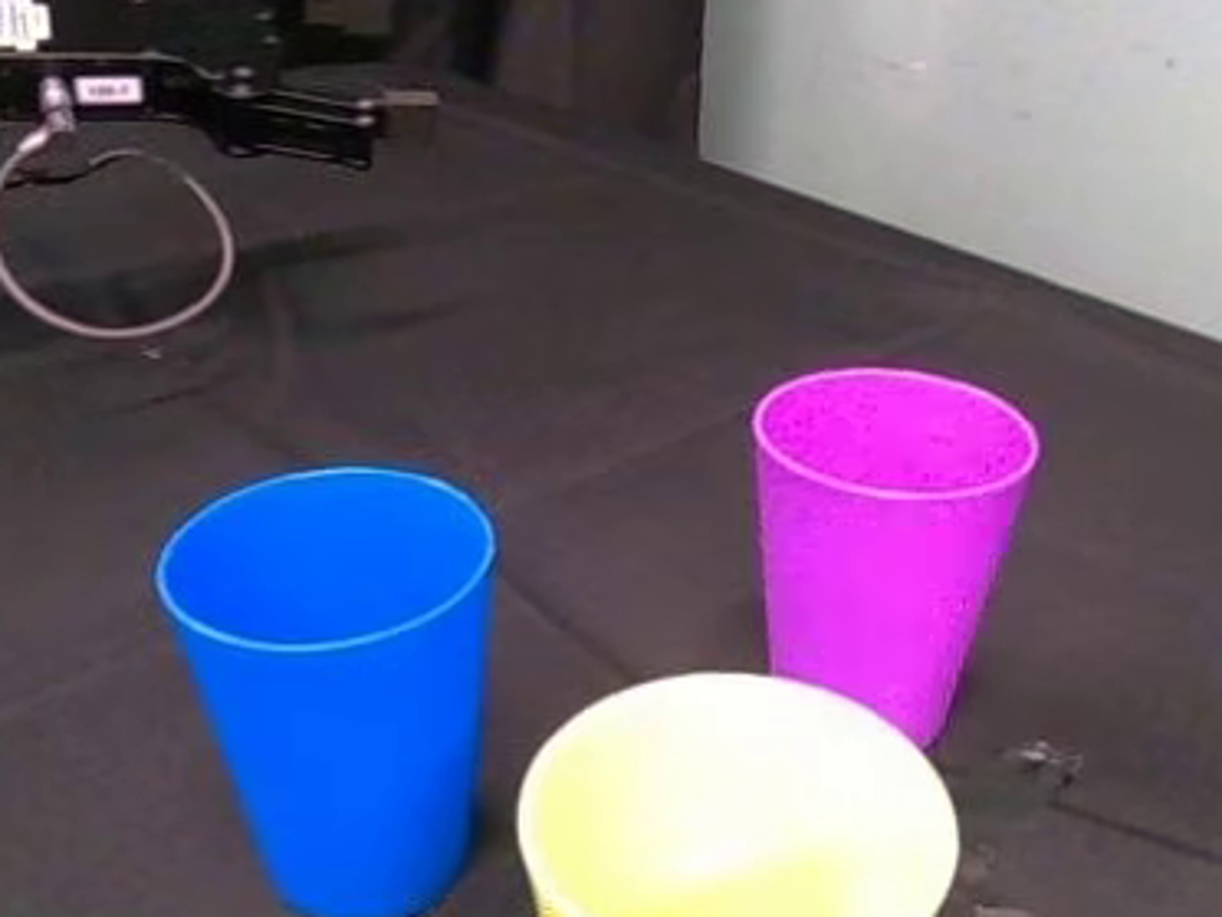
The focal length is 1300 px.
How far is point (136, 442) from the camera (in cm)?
45.6
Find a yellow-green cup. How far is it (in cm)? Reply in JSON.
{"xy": [734, 836], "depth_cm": 22.2}
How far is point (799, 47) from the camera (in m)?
1.017
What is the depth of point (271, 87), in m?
0.443
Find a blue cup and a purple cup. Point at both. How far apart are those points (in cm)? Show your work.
Blue cup: at (326, 593), depth ≈ 28.6 cm
Purple cup: at (888, 616), depth ≈ 28.6 cm
Difference in the image plane ≈ 12.4 cm
Depth difference = 28.6 - 28.6 = 0.0 cm
Distance = √(difference in the image plane² + depth difference²) = √(12.4² + 0.0²) = 12.4 cm
